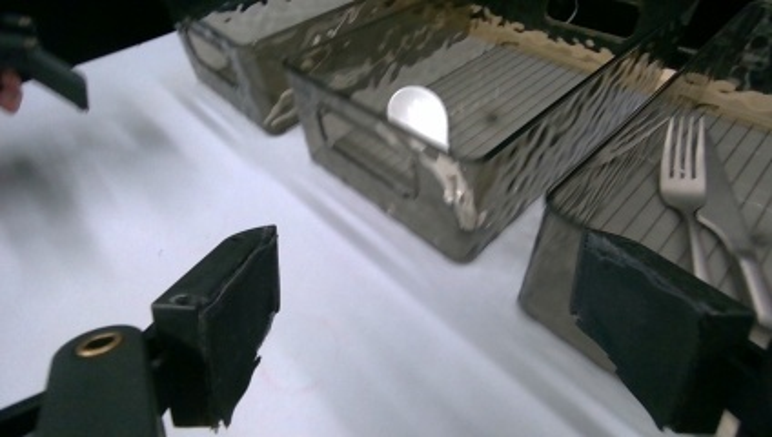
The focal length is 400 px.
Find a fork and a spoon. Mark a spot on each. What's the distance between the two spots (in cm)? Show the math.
Fork: pixel (681, 168), depth ≈ 25.1 cm
Spoon: pixel (416, 111), depth ≈ 29.5 cm
Offset in the image plane ≈ 17.3 cm
Depth offset = 29.5 - 25.1 = 4.4 cm
Total distance = √(offset in the image plane² + depth offset²) = √(17.3² + 4.4²) = 17.9 cm
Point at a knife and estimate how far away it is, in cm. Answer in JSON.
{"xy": [720, 215], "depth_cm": 23.1}
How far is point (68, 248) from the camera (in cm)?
26.1
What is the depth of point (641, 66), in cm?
26.2
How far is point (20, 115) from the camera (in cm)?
38.6
